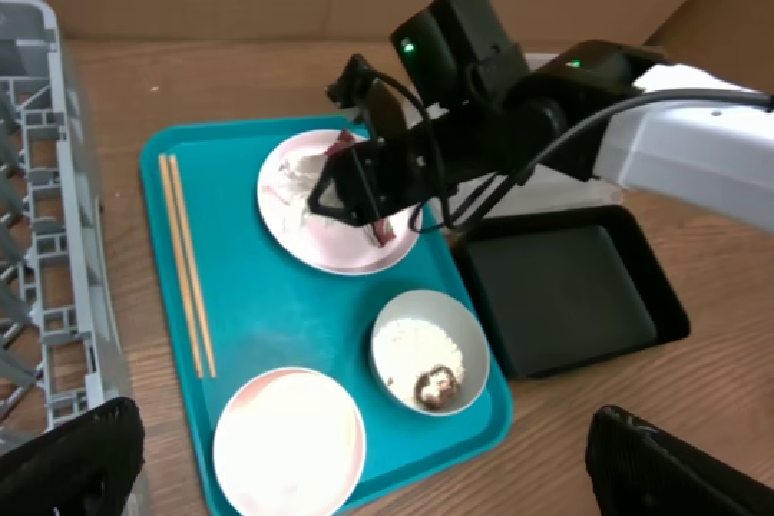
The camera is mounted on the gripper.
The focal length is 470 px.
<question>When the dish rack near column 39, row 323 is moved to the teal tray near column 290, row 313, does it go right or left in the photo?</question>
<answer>right</answer>
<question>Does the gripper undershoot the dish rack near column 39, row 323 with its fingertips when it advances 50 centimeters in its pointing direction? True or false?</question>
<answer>false</answer>
